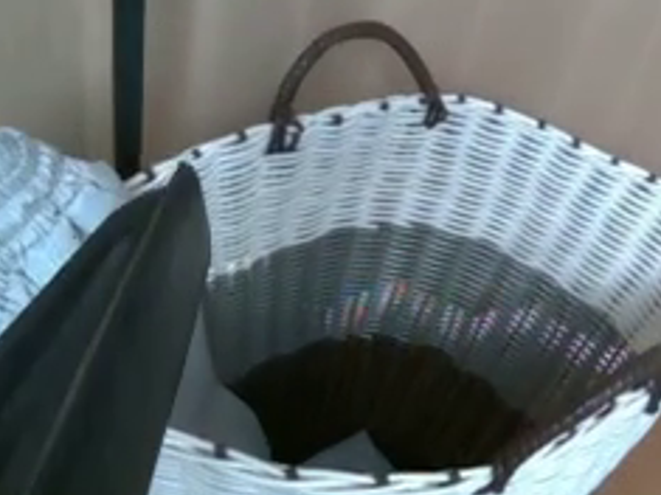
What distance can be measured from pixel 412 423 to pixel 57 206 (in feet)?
1.862

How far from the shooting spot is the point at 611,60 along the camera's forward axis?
878 mm

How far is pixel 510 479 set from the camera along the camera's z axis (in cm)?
48.4

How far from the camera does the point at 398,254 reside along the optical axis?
86.9 cm

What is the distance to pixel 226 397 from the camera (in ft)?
2.782

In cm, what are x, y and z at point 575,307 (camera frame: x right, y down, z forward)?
(23.0, 5.7, 83.8)

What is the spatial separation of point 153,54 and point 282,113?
334 mm

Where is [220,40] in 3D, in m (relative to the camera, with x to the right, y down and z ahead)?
(-0.102, -0.200, 0.917)

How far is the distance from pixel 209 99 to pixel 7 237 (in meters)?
0.484

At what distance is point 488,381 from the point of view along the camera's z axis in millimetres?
931

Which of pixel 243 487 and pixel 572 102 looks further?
pixel 572 102

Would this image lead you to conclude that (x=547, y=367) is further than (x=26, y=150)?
Yes

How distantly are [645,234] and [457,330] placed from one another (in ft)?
0.761

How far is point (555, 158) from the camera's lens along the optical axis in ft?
2.489

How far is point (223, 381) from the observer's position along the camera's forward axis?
868 mm

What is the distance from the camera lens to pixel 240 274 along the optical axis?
0.783 m

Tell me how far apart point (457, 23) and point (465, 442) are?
0.431 m

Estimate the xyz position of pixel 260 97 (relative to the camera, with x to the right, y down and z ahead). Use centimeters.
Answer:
(-6.9, -15.7, 98.4)

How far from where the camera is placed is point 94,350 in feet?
0.329

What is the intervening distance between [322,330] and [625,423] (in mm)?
448
